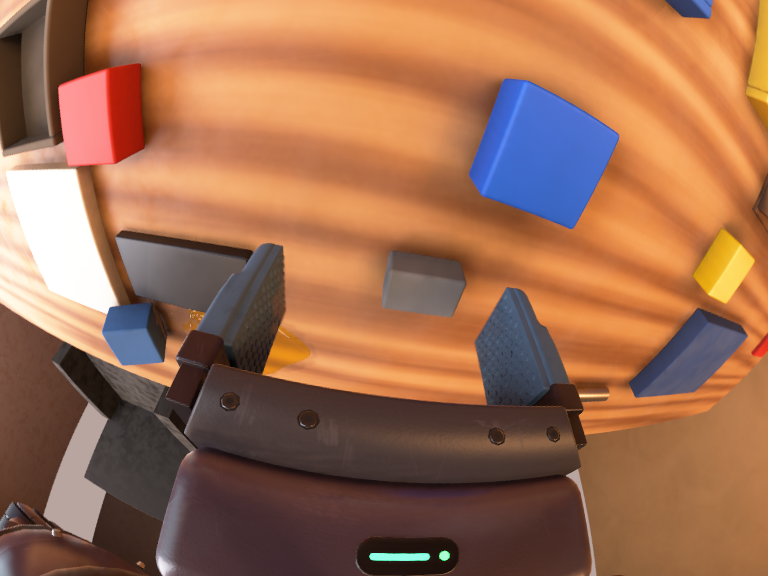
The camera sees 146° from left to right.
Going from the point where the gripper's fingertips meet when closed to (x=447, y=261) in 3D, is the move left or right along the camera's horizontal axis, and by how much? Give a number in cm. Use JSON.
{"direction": "right", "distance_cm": 3.1}

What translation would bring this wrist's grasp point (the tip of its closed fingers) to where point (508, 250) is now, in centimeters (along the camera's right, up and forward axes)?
(6.5, 2.6, 2.4)

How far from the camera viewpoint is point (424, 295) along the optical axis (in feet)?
0.500

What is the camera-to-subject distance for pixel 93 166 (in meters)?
0.120

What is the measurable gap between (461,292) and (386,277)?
39 mm

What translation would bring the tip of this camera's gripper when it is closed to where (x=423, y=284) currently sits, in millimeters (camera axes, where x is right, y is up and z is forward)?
(16, 7, 16)

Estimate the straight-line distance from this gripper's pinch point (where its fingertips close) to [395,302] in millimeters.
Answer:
25

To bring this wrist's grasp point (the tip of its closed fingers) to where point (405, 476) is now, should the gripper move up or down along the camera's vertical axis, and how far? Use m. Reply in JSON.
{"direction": "down", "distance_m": 0.032}

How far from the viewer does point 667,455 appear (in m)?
1.227

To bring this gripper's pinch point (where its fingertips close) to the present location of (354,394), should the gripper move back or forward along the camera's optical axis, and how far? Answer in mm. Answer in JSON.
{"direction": "back", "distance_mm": 66}

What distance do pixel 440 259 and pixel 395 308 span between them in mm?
35

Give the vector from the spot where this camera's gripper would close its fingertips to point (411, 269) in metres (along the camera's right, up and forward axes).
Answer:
(0.010, 0.014, 0.016)

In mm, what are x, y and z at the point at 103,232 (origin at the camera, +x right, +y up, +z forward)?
(-204, 40, 149)

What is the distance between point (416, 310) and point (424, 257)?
0.028 metres

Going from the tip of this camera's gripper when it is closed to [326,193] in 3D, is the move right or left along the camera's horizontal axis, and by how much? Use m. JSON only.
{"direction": "left", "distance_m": 0.031}

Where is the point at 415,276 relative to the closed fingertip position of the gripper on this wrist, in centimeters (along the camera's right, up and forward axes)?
(1.2, 1.1, 1.4)

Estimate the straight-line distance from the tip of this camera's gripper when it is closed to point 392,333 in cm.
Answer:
7.5

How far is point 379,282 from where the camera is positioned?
0.570 feet

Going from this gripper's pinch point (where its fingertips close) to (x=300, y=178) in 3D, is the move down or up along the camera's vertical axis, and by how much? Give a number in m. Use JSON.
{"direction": "up", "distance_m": 0.058}

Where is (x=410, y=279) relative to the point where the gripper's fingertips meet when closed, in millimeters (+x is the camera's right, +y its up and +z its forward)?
(10, 9, 15)
